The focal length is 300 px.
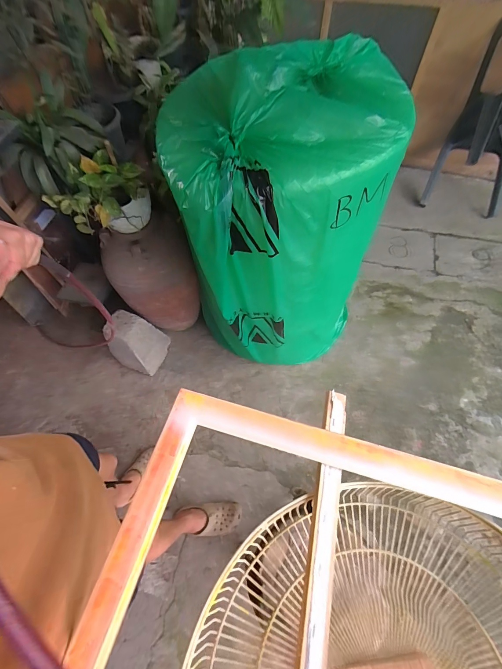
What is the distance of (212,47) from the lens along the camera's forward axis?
119.5 cm

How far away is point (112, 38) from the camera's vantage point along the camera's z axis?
1056 millimetres

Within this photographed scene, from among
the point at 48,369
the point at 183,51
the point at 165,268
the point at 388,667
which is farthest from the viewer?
the point at 48,369

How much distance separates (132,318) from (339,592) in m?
1.110

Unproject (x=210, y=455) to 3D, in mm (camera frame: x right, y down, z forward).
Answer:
(-171, 514, 1253)

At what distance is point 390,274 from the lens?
1644 mm

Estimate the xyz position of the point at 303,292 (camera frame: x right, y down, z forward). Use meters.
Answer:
(0.159, -0.125, 0.885)

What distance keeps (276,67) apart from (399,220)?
1.359 meters

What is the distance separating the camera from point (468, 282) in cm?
161.6

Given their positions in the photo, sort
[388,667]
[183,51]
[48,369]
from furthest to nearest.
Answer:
[48,369], [183,51], [388,667]

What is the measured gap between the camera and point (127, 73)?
3.639 feet

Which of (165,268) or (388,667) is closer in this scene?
(388,667)

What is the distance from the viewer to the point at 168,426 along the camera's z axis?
14.67 inches

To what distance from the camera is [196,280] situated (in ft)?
3.881

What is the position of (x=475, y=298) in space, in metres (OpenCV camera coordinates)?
(1.189, -0.192, 1.565)

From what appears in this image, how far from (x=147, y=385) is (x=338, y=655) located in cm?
122.0

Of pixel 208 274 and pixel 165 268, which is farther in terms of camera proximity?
pixel 165 268

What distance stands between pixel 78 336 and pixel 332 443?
1.499m

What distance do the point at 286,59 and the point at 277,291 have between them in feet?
1.819

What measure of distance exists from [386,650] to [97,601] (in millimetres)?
320

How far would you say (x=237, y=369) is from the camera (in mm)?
1407

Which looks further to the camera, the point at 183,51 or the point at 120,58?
the point at 183,51

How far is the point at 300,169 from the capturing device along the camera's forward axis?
57.4cm
